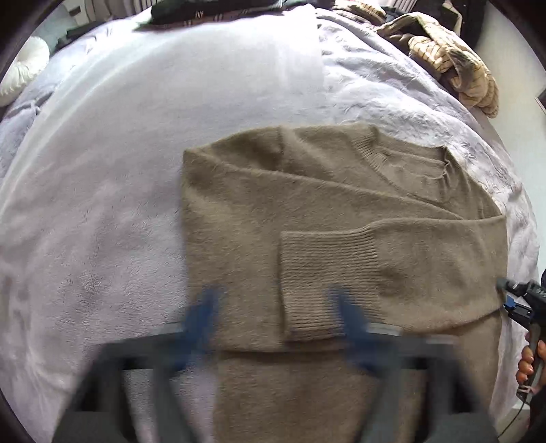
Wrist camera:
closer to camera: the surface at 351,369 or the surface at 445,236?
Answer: The surface at 351,369.
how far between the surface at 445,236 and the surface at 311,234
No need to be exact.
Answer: 15 cm.
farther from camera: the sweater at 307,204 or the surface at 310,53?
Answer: The surface at 310,53.
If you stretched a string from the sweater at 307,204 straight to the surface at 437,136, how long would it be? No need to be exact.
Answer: 25 cm.
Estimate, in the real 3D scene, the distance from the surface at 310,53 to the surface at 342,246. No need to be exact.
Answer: 31 cm.
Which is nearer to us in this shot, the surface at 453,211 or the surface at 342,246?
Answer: The surface at 342,246.
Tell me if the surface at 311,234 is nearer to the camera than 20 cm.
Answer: Yep.
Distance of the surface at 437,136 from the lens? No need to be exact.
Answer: 22 cm.
